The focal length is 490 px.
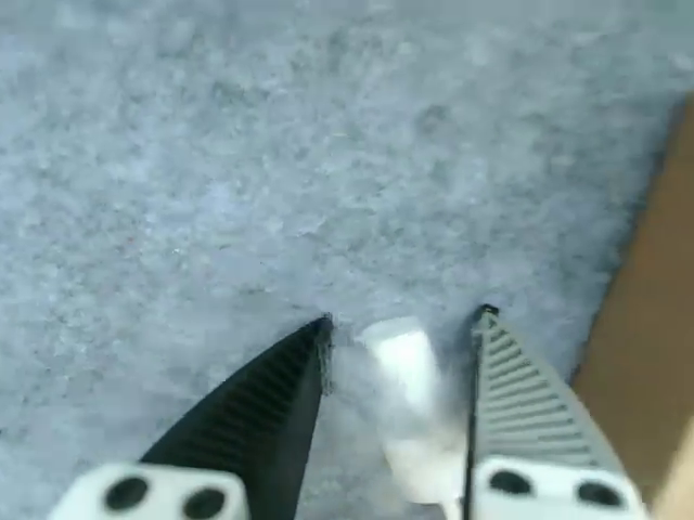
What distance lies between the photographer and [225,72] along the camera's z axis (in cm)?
10.0

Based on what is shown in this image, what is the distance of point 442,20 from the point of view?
96mm

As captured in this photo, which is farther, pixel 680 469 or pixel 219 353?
pixel 219 353

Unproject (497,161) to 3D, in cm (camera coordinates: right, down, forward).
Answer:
(3.2, -2.1, 10.3)

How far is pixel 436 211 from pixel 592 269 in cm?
3.7

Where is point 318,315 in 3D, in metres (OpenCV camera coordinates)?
(-0.007, 0.013, 0.115)

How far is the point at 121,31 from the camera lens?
0.098 meters

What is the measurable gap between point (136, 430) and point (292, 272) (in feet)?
0.195

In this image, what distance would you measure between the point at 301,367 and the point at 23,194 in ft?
0.238

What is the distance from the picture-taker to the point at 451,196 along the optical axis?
0.106 metres

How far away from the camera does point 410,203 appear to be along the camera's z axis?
0.106 metres

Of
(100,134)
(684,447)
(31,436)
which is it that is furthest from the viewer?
(31,436)

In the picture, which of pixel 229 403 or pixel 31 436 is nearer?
pixel 229 403

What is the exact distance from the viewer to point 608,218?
0.106 metres

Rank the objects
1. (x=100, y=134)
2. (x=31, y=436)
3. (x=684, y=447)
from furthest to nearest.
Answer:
(x=31, y=436) → (x=100, y=134) → (x=684, y=447)

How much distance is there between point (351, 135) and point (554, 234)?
0.049m

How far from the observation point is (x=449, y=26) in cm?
9.6

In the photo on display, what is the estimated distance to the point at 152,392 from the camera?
0.122m

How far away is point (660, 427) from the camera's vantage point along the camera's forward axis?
88 mm

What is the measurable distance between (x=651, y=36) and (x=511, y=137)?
32 mm

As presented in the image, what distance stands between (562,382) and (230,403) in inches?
2.57

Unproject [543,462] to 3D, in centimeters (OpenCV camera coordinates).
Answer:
(3.2, 3.2, 7.9)

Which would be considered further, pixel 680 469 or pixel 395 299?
pixel 395 299
